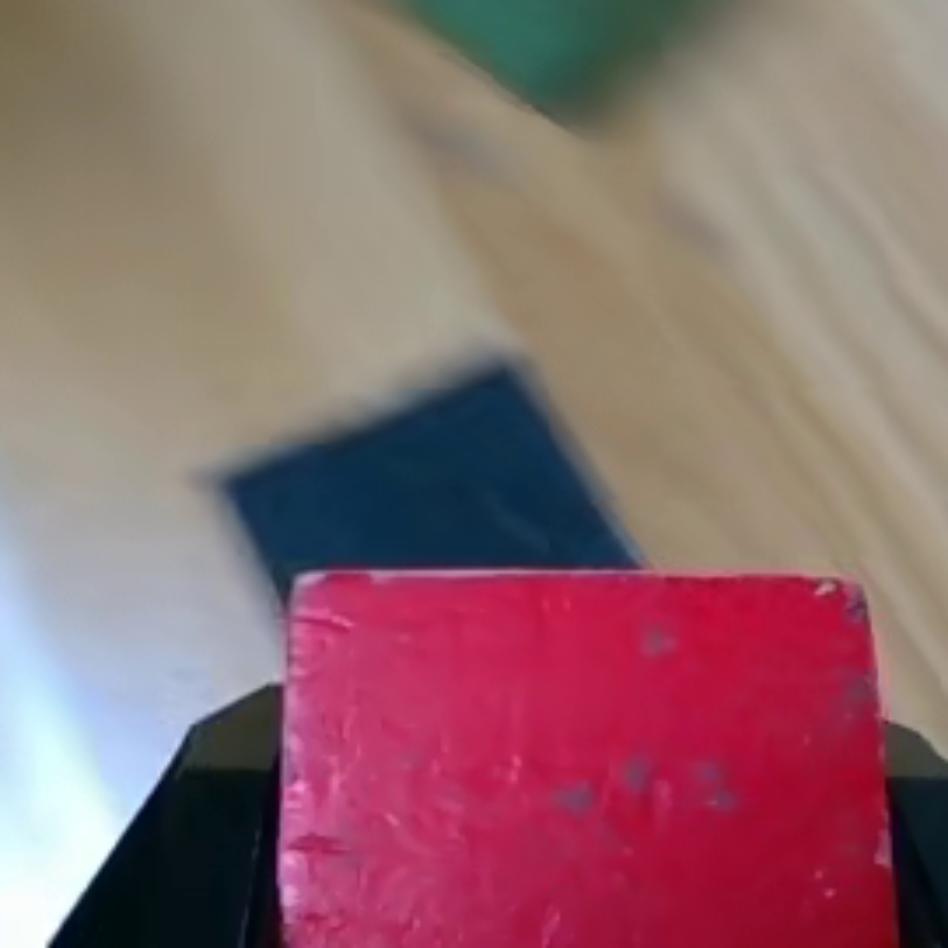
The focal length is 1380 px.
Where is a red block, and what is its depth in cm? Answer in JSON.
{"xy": [589, 876], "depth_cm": 9.7}
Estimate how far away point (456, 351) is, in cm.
20.2
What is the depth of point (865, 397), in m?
0.197
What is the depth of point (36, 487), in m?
0.197
